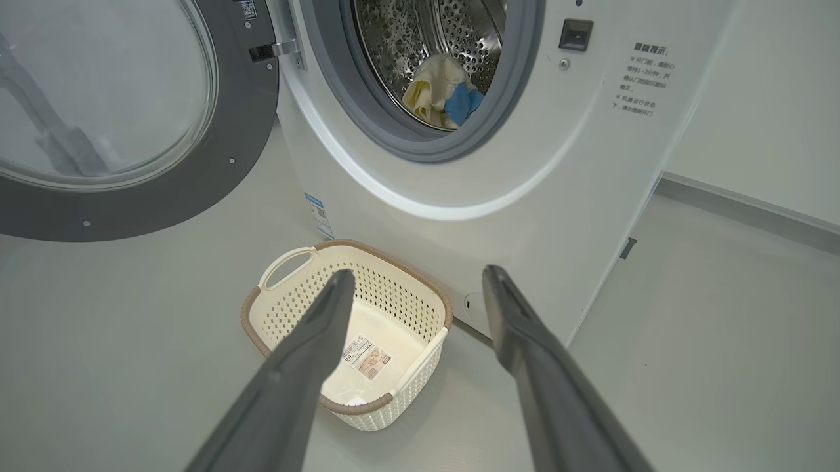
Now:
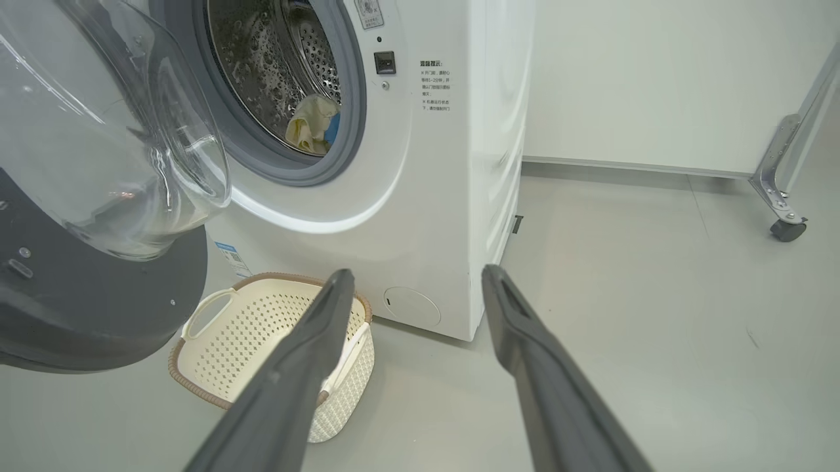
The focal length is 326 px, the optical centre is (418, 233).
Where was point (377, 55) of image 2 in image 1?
[567, 22]
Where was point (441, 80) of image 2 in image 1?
[658, 74]
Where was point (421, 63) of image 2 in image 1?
[636, 45]
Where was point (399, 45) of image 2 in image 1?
[607, 17]
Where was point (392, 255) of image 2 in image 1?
[492, 261]
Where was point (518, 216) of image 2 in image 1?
[631, 239]
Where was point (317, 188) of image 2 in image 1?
[430, 166]
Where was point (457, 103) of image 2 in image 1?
[666, 109]
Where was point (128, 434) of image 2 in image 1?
[192, 357]
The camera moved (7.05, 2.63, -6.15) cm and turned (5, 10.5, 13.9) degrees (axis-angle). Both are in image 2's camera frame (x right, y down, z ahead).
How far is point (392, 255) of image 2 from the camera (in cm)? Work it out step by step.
Same point in image 1: (492, 261)
Lens distortion: small
Corrected for the turn = (492, 261) rotated by (-5, -10.5, -13.9) degrees = (440, 277)
Disparity in x = 440 − 392 = 48 px
Pixels from centre = 440 − 418 = 22 px
Depth = (focal length × move right − pixels from centre × move ahead) ÷ disparity = (326 × 7.05 − 22 × (-6.15)) ÷ 48 = (2298.3 − (-135.3)) ÷ 48 = 2433.6 ÷ 48 = 50.7 cm
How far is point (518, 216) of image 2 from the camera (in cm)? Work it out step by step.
Same point in image 1: (631, 239)
Lens distortion: small
Corrected for the turn = (631, 239) rotated by (-5, -10.5, -13.9) degrees = (553, 226)
Disparity in x = 553 − 518 = 35 px
Pixels from centre = 553 − 418 = 135 px
Depth = (focal length × move right − pixels from centre × move ahead) ÷ disparity = (326 × 7.05 − 135 × (-6.15)) ÷ 35 = (2298.3 − (-830.25)) ÷ 35 = 3128.55 ÷ 35 = 89.4 cm
